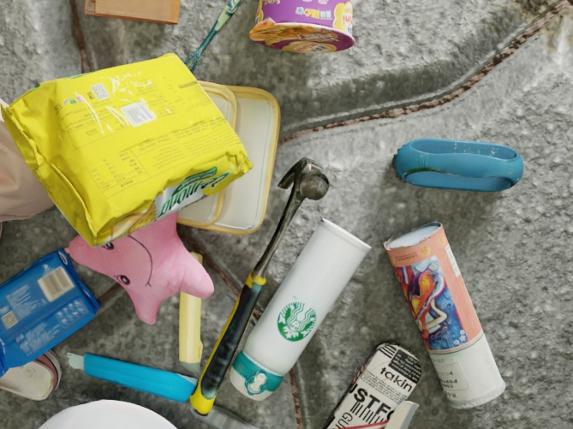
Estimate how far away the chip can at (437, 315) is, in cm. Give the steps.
Opposite edges: (412, 230), (484, 404)
Real span parallel to the image plane: about 22.2 cm
Span in the image = sqrt((484 - 412)^2 + (404 - 230)^2) = 188 px
Focal length: about 790 px
Distance = focal length * real span / span in the image = 790 * 22.2 / 188 = 93.3 cm
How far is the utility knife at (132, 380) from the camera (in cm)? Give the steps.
Opposite edges: (67, 357), (193, 392)
Real span parallel to the image plane: about 16.3 cm
Span in the image = sqrt((193 - 67)^2 + (392 - 357)^2) = 131 px
Distance = focal length * real span / span in the image = 790 * 16.3 / 131 = 98.3 cm
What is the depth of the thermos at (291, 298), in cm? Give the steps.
Opposite edges: (347, 232), (242, 393)
Real span parallel to the image plane: about 22.7 cm
Span in the image = sqrt((347 - 242)^2 + (393 - 232)^2) = 192 px
Distance = focal length * real span / span in the image = 790 * 22.7 / 192 = 93.4 cm
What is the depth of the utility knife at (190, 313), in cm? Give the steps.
Opposite edges: (190, 253), (190, 372)
Real span parallel to the image plane: about 14.5 cm
Span in the image = 372 - 253 = 119 px
Distance = focal length * real span / span in the image = 790 * 14.5 / 119 = 96.3 cm
